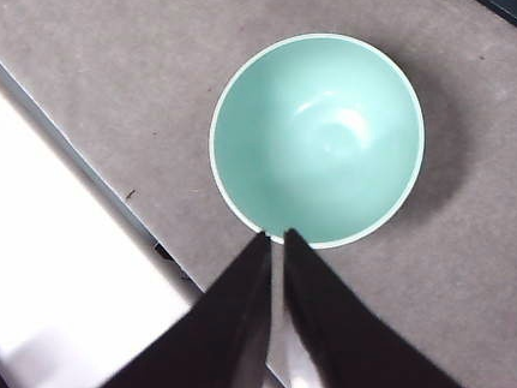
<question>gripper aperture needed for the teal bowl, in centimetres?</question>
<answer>11.6 cm.</answer>
